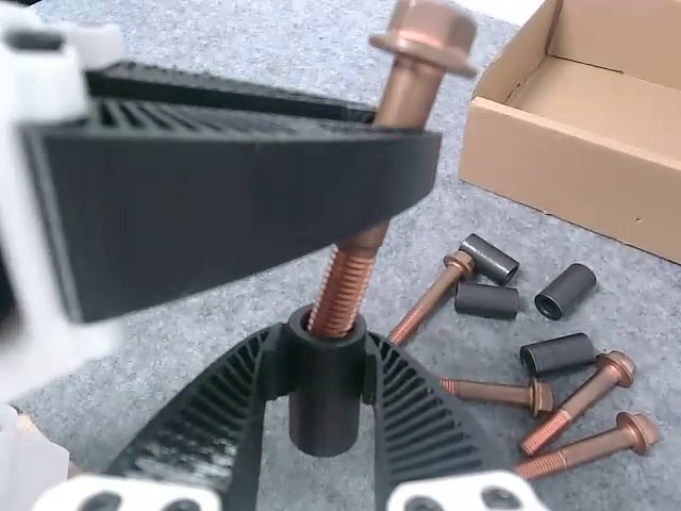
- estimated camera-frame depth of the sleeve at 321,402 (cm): 12.3
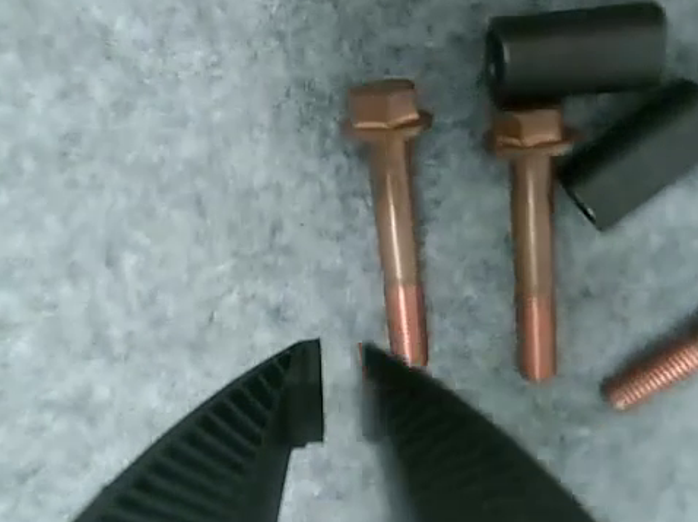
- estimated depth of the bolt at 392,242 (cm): 15.7
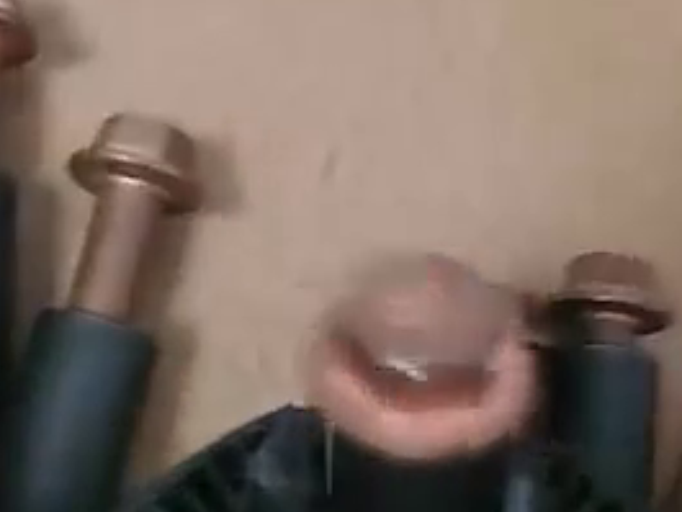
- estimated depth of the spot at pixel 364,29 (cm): 20.9
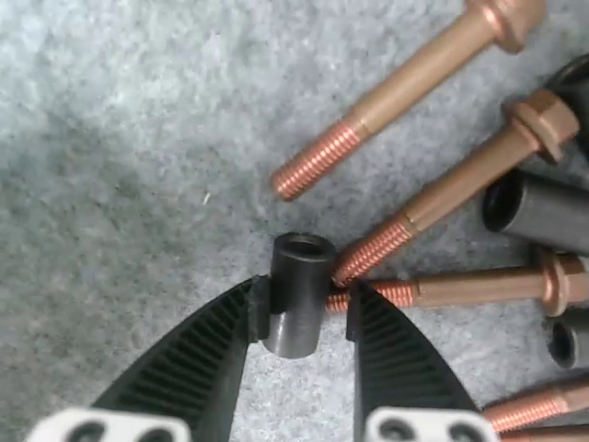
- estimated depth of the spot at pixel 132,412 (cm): 7.6
